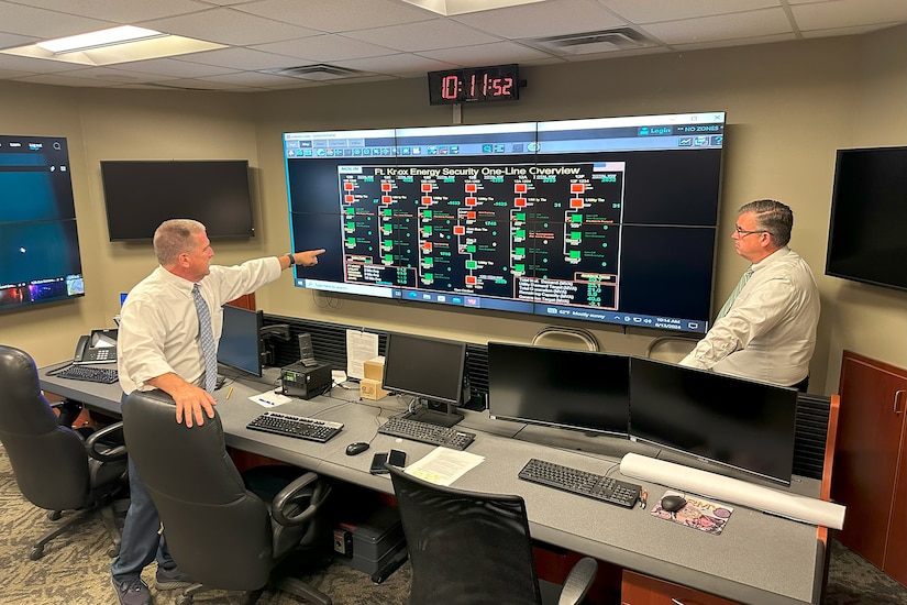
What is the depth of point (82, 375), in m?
3.436
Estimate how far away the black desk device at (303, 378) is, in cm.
311.5
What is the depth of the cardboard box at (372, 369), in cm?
306.8
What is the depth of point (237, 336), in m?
3.268
